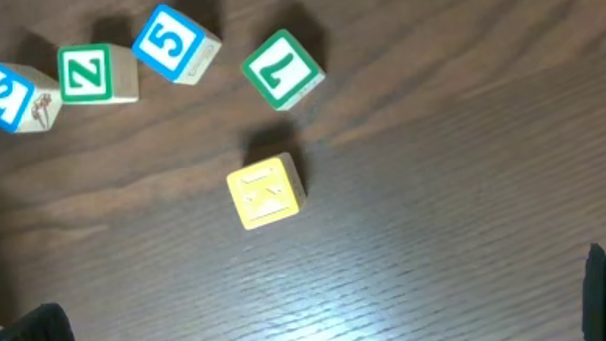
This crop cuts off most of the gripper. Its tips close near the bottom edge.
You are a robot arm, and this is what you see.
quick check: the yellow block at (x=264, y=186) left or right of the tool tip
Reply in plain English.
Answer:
Aligning the TCP with the yellow block at (x=264, y=186) requires a shift to the left.
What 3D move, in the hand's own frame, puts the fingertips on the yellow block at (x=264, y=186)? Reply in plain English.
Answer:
Measured from the fingertips in the end effector's frame, the yellow block at (x=264, y=186) lies 26 millimetres left, 54 millimetres down and 155 millimetres forward.
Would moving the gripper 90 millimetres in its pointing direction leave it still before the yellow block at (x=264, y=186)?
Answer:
yep
